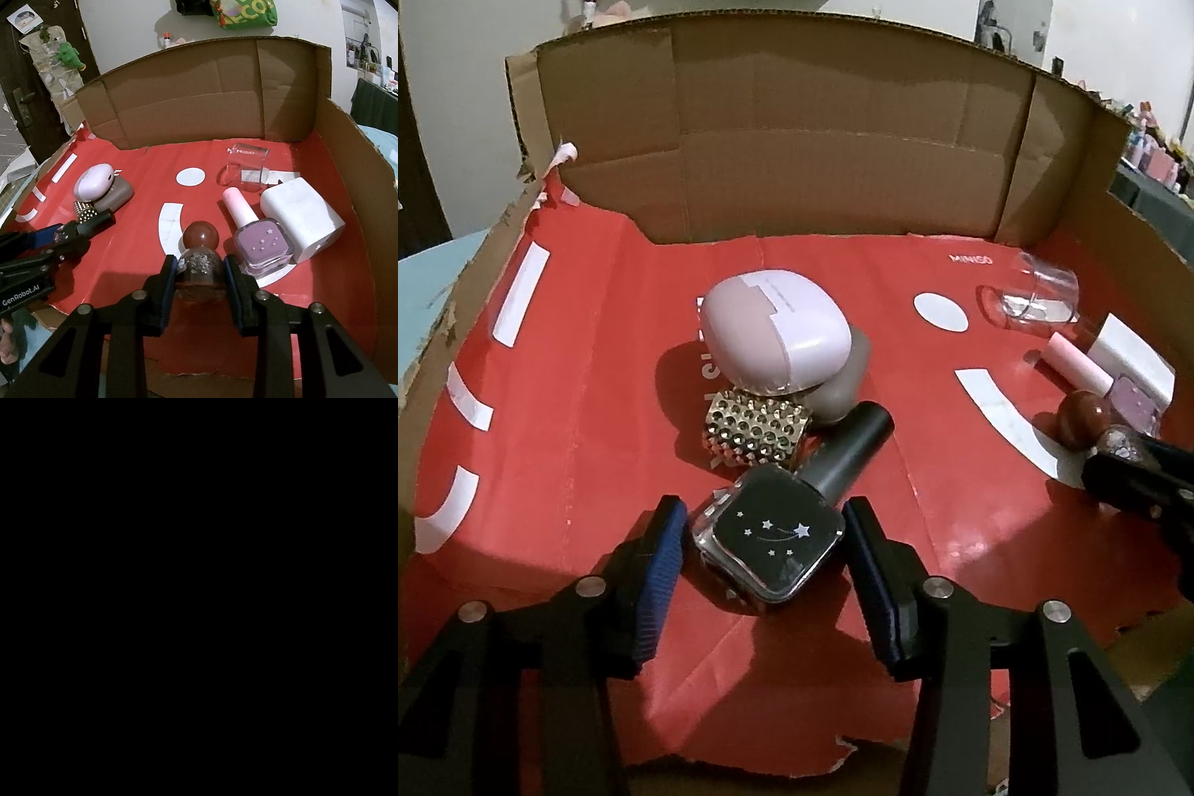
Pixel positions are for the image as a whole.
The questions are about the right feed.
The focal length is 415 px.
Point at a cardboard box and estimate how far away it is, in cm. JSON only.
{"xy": [779, 142], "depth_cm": 19.0}
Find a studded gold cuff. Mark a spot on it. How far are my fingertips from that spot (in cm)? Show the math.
Where the fingertips would meet: pixel (760, 510), depth ≈ 13.1 cm
Studded gold cuff: pixel (756, 434), depth ≈ 12.6 cm
Forward = object depth - fingertip depth = 12.6 - 13.1 = -0.5 cm
Right of the fingertips ≈ -0.1 cm
Down from the fingertips ≈ -2.5 cm
Straight-line distance = √(forward² + right² + down²) = √((-0.5)² + (-0.1)² + (-2.5)²) = 2.6 cm
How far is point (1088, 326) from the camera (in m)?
0.21
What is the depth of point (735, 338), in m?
0.12
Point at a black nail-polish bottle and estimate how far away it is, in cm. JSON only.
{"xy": [771, 550], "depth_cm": 9.8}
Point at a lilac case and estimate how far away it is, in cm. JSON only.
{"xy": [771, 337], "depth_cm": 12.0}
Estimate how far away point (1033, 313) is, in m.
0.21
